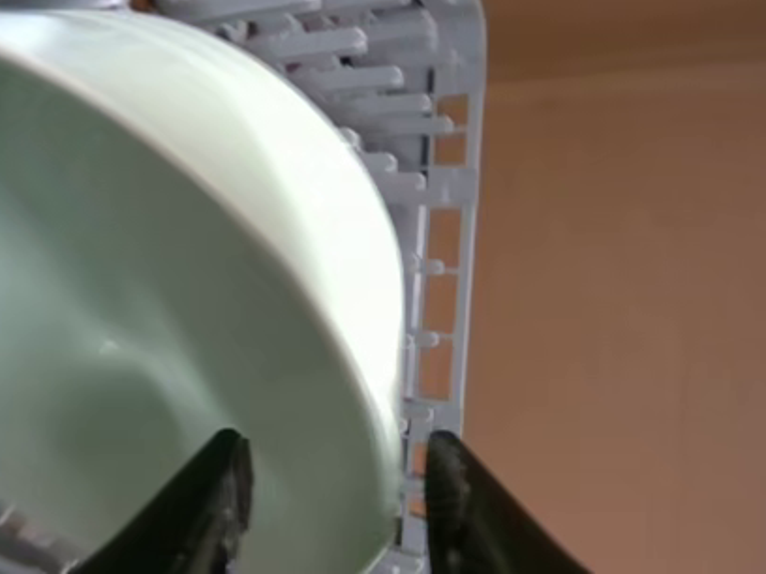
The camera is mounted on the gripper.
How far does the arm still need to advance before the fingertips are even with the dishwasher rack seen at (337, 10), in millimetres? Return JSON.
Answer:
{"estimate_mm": 364}
